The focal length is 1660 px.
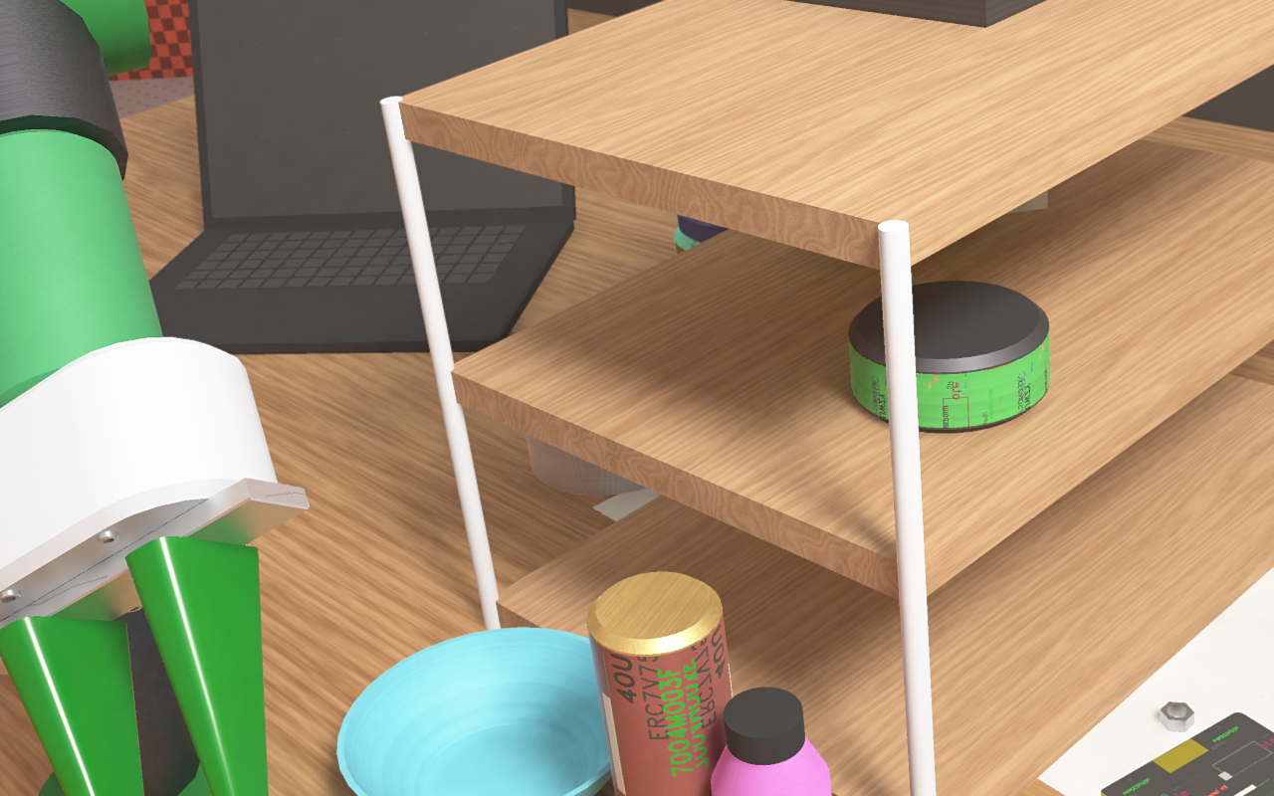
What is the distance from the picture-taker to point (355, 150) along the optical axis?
139.3cm

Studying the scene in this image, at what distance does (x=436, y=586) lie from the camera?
918 mm

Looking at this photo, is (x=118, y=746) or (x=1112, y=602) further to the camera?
(x=1112, y=602)

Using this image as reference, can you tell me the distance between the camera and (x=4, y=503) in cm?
40.0

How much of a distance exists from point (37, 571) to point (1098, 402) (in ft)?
1.500

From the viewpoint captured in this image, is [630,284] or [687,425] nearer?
[687,425]

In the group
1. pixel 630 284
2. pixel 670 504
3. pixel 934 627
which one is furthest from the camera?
pixel 670 504

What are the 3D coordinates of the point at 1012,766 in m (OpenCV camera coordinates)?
(0.161, 0.158, 0.709)

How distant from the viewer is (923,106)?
2.131 feet

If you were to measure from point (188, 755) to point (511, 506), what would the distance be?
29.3cm

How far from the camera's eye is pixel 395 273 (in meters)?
1.293

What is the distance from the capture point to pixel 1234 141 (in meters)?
1.359

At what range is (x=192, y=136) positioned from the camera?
67.79 inches

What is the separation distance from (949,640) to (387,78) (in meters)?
0.785

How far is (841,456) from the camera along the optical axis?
0.688 metres

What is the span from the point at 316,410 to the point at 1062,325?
0.551 meters

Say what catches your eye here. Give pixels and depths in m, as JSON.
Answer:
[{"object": "laptop", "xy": [331, 185], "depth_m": 1.403}, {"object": "can", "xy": [958, 355], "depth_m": 0.679}]

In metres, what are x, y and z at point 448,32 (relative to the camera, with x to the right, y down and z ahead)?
(-0.155, -0.300, 1.360)
